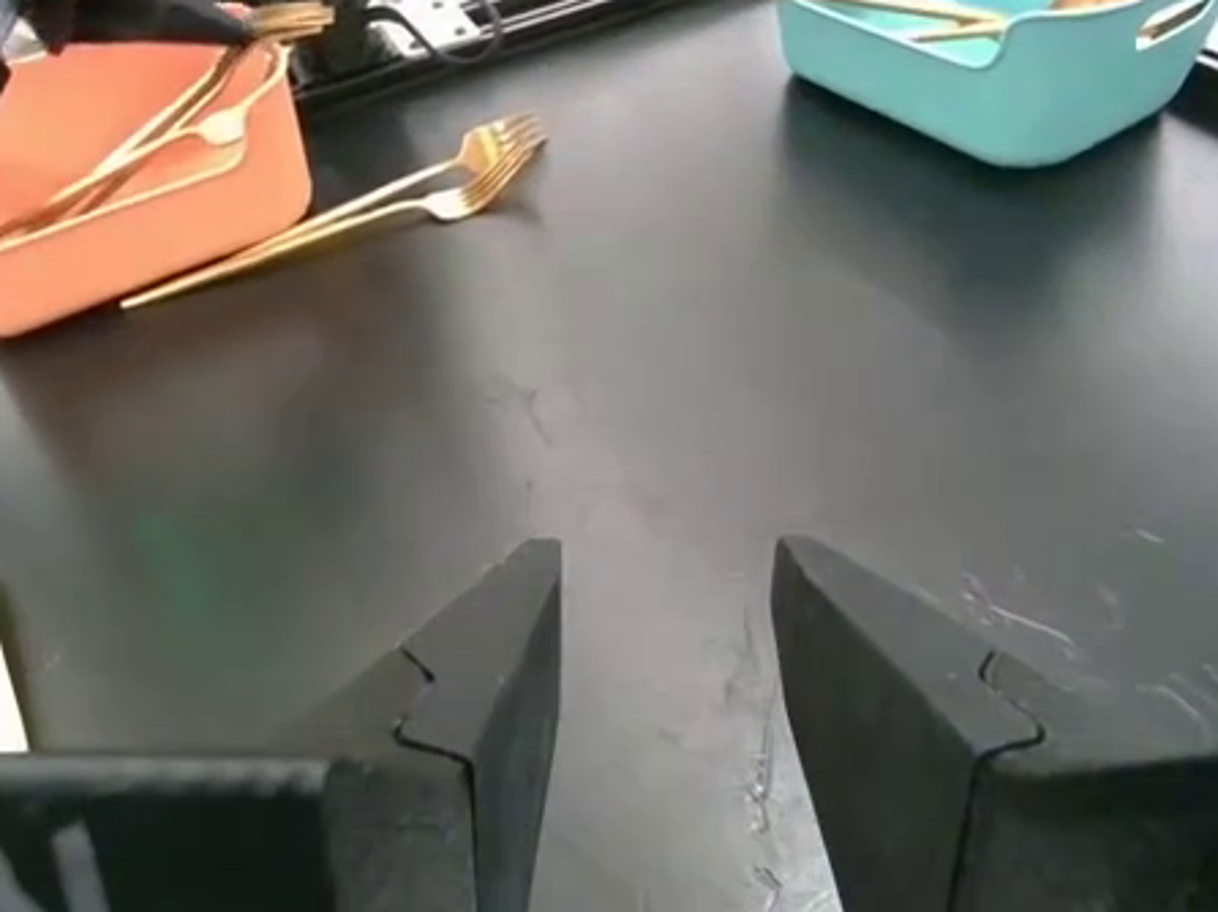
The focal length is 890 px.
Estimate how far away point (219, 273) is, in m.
0.441
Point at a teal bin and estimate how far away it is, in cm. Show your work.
Position in the image: (1020, 96)
Edge pixels: (783, 49), (1200, 49)
Size in the image = 1200 - 783 = 417 px
True size ≈ 19.2 cm
Depth = focal length · true size / size in the image = 890 · 19.2 / 417 = 41.0 cm
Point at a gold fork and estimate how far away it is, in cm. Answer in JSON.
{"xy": [450, 205], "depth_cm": 45.9}
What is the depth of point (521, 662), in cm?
7.4
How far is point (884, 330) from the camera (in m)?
0.354
